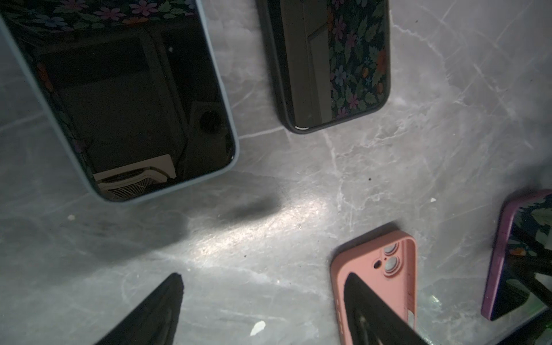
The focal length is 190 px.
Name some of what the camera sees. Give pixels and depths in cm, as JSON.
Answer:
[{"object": "pink case", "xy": [388, 262], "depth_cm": 16.8}, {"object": "dark phone", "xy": [328, 65], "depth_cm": 11.0}, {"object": "blue-rimmed phone", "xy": [119, 104], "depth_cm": 8.8}]

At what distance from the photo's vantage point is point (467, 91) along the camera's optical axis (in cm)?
15.3

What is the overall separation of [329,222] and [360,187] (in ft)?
0.113

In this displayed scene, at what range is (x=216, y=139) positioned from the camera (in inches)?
4.00

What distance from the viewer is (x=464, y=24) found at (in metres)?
0.139

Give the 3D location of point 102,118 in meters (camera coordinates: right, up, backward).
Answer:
(-0.074, 0.024, -0.087)

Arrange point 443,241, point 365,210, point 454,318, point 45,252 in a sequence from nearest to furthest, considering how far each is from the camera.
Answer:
point 45,252
point 365,210
point 443,241
point 454,318

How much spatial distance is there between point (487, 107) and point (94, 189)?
28.4cm

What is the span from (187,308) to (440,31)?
24.7 centimetres

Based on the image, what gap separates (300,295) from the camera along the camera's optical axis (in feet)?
0.495

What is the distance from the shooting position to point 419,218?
169 millimetres

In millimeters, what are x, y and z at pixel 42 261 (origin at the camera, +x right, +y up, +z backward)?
(-115, -42, -99)

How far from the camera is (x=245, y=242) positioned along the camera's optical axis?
5.04 inches

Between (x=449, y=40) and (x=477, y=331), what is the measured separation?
321 millimetres

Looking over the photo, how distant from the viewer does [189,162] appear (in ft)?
0.331

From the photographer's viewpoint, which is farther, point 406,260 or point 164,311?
point 406,260

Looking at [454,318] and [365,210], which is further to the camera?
[454,318]

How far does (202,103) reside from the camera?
0.318 ft
